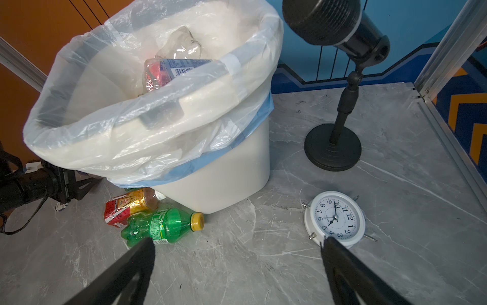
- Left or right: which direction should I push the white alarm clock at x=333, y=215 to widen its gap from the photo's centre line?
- Right.
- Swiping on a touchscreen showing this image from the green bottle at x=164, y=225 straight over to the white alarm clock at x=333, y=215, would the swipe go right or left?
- Right.
